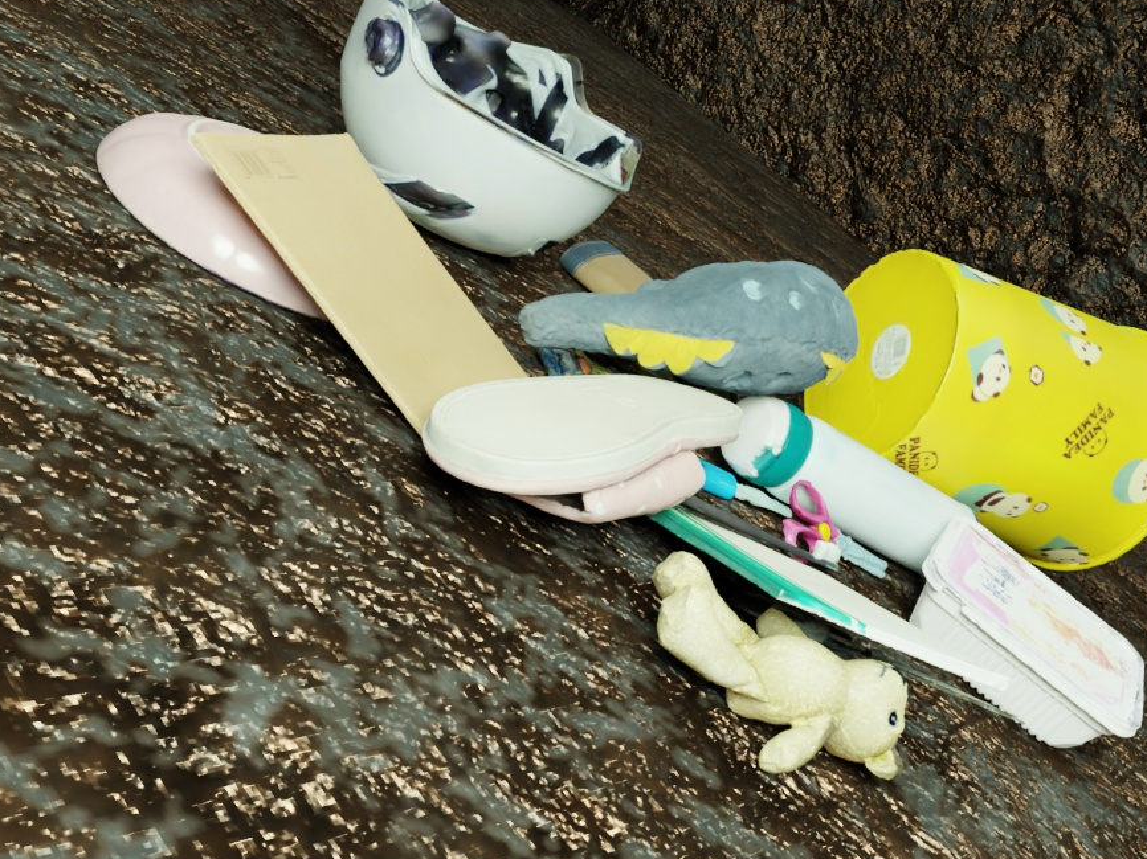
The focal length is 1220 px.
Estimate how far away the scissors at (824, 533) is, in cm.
86.1
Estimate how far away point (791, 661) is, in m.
0.553
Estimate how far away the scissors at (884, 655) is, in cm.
65.2
